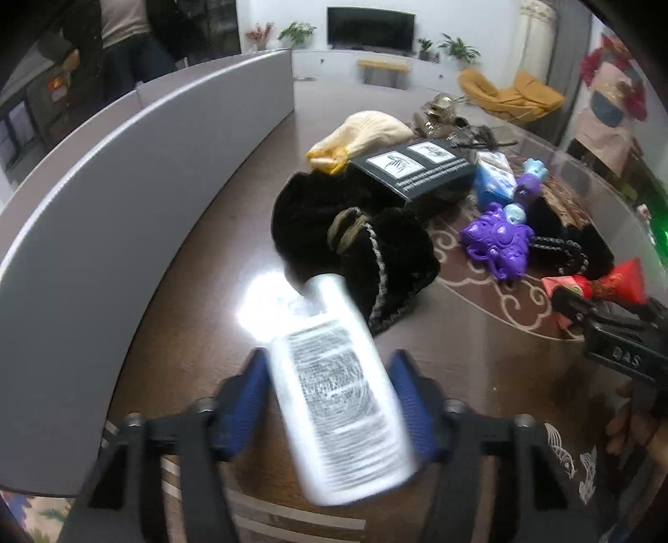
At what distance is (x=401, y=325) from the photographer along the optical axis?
13.6cm

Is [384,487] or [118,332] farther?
[118,332]

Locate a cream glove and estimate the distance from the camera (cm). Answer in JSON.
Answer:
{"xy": [368, 134], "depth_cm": 18.4}

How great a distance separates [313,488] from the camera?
0.077 meters

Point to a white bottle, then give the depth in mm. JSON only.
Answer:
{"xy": [342, 401], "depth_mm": 94}

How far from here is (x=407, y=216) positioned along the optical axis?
11.9 cm

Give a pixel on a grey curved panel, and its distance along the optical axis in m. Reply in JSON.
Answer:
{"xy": [125, 200], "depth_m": 0.102}

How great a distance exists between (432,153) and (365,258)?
130 mm

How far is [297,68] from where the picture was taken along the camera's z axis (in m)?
1.944

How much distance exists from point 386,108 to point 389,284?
353 millimetres

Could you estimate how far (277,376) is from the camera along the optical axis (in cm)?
10.3

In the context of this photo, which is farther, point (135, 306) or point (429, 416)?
point (135, 306)

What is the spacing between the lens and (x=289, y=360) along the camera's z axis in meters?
0.105

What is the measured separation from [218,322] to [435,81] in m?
2.781

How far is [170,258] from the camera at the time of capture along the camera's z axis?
0.513 ft

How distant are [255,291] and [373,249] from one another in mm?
75

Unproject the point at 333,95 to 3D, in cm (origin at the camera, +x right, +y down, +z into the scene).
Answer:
(0.6, -33.2, 35.8)

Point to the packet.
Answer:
[617, 279]

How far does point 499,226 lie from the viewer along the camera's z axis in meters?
0.145

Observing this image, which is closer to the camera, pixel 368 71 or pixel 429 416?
pixel 429 416

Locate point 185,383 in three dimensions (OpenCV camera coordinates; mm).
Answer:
(-79, 53, 117)
